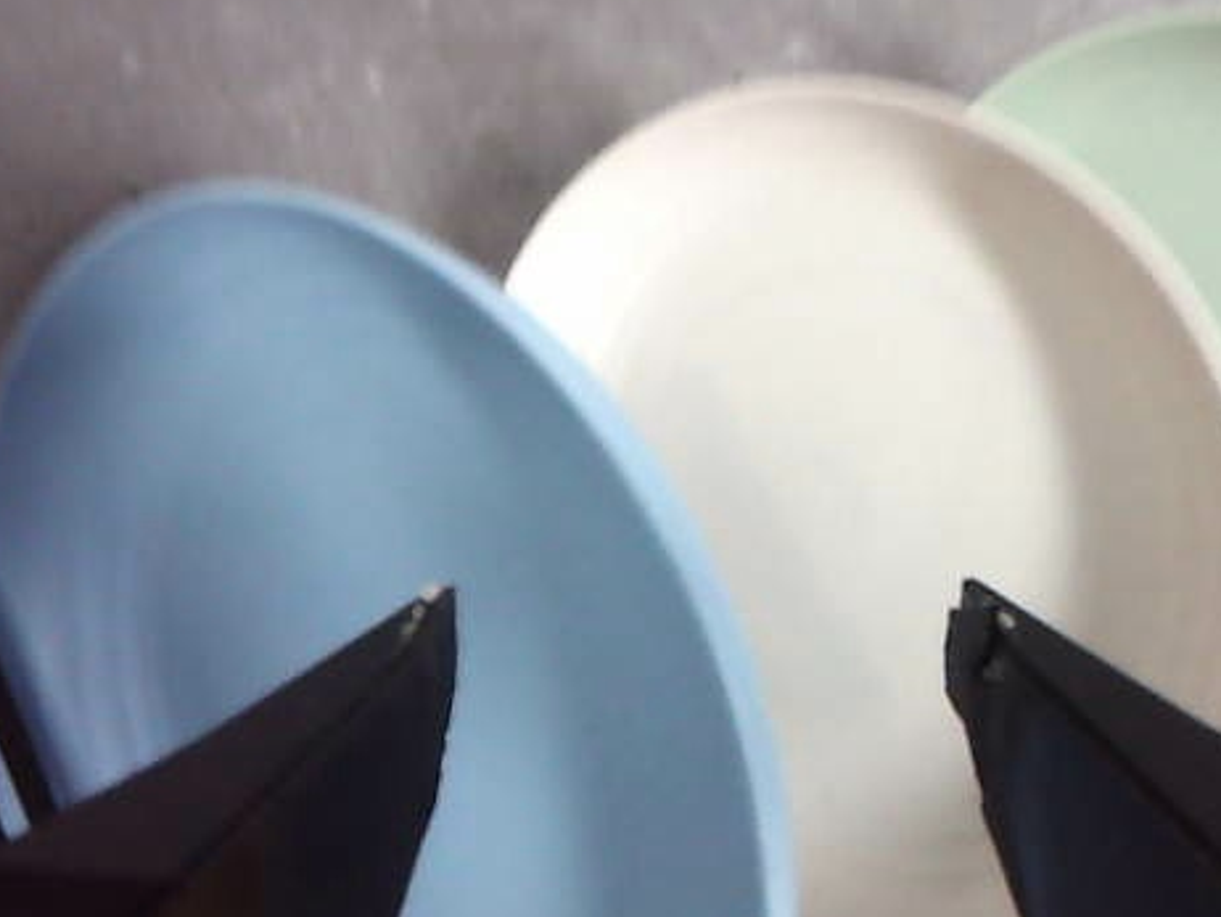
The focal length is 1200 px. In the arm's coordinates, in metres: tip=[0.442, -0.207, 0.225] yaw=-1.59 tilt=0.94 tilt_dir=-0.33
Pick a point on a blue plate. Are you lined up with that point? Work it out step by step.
Blue plate: pixel (294, 513)
Spot straight below the gripper: (503, 782)
Error right in the image: about -0.040 m
Error up in the image: about 0.049 m
Image right, in the arm's axes = (cos(yaw), sin(yaw)) = (cos(-1.59), sin(-1.59)) = (-0.019, -1.000)
Image up, in the arm's axes = (-sin(yaw), cos(yaw)) = (1.000, -0.019)
Move = error right * image right + error up * image up = -0.040 * (-0.019, -1.000) + 0.049 * (1.000, -0.019) = (0.050, 0.039) m
New position = tip + move = (0.442, -0.207) + (0.050, 0.039) = (0.492, -0.168) m
Distance to move = sqrt(0.050^2 + 0.039^2) = 0.063 m
Lined up (within 0.02 m)? 0.063 >= 0.02, so no
